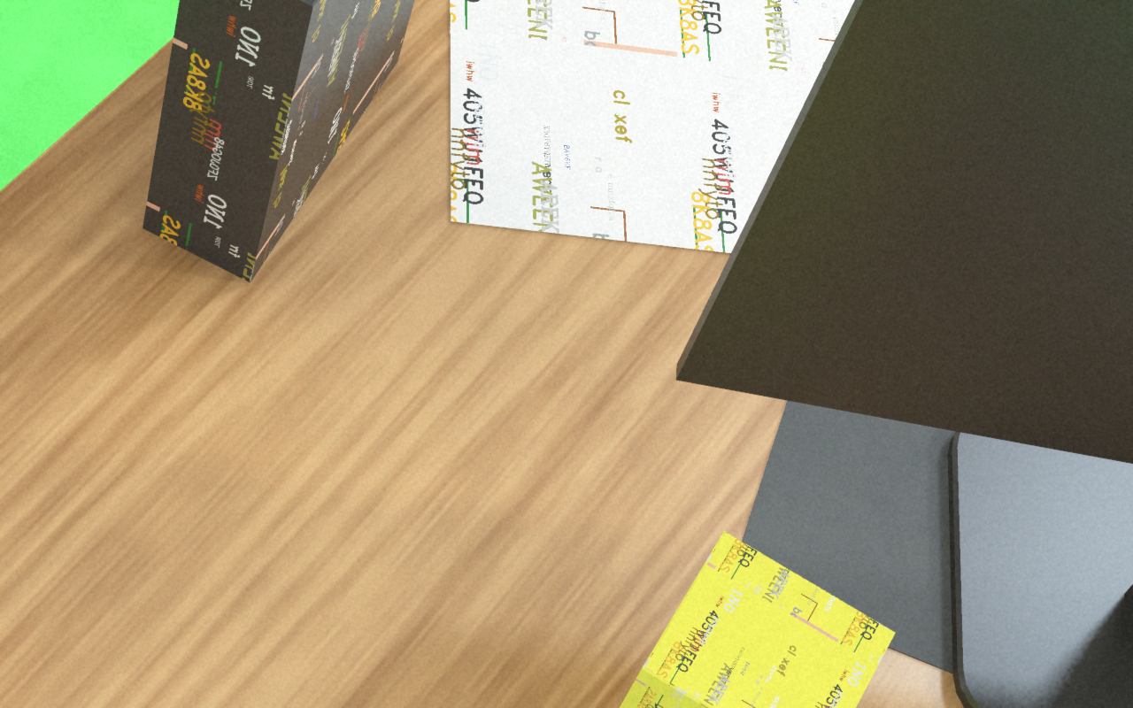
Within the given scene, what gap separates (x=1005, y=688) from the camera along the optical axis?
3.826 ft

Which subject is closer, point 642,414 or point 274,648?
point 274,648

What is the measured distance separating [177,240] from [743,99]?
12.33 inches

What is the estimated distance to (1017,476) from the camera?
1232 millimetres

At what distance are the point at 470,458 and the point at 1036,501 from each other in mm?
272

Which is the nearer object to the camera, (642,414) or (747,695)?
(747,695)

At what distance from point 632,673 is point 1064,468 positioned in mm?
249

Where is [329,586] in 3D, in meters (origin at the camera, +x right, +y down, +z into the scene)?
(-0.103, 0.101, 1.128)

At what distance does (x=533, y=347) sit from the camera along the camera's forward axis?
1222mm

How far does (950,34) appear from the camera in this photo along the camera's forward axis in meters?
0.899

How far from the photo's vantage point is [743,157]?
1.314 metres

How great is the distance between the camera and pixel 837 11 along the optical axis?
1385mm

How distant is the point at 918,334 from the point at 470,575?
0.235 meters

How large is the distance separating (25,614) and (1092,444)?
45.9 centimetres

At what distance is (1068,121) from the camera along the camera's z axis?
3.063ft

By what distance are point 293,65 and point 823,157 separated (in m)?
0.243

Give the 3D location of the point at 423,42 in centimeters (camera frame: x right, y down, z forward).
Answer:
(-7.2, -15.7, 130.8)

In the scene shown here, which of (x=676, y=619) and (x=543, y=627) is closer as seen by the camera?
(x=676, y=619)

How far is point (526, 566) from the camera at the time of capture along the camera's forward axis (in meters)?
1.156

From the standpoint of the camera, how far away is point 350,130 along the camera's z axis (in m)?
1.264

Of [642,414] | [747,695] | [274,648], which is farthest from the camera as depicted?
[642,414]

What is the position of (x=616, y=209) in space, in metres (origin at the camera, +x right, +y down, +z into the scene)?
(0.025, -0.071, 1.277)

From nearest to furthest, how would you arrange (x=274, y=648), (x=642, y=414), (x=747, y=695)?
(x=747, y=695) < (x=274, y=648) < (x=642, y=414)
